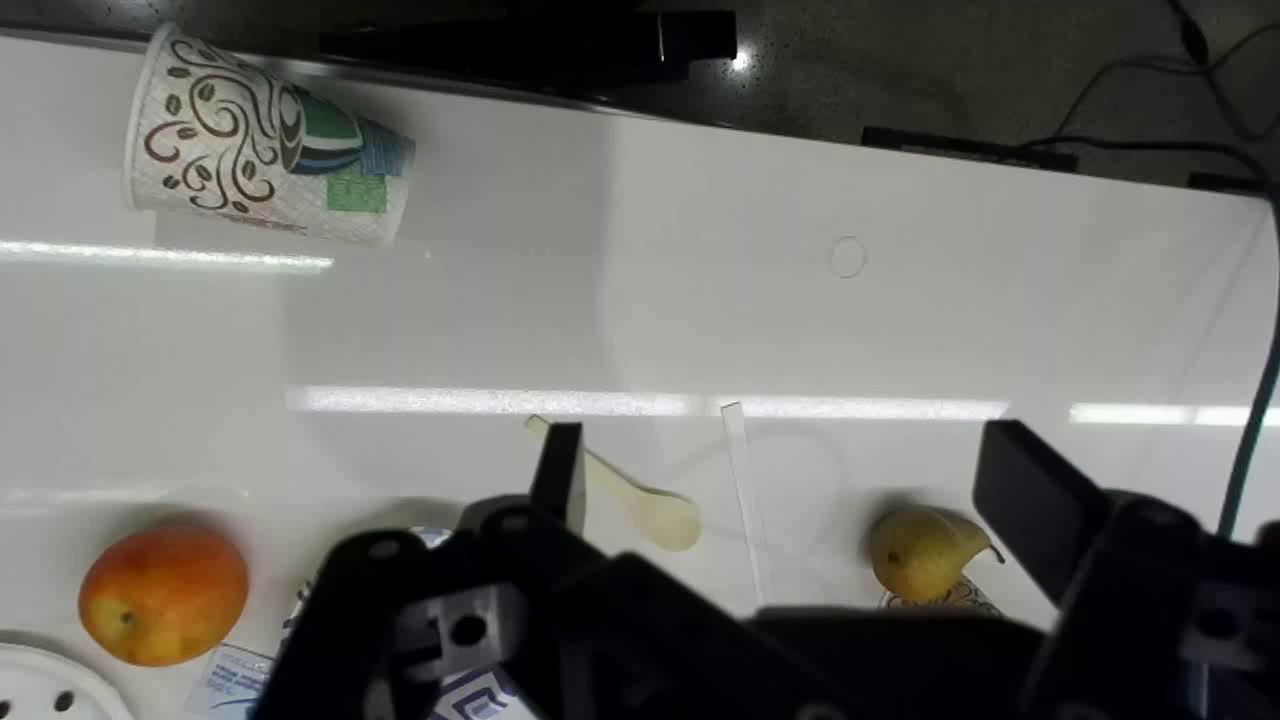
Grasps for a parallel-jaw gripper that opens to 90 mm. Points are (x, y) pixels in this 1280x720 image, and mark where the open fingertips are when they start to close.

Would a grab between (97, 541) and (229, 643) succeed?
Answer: Yes

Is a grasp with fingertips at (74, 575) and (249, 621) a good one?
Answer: Yes

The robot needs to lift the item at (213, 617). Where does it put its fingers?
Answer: [[85, 554], [249, 623]]

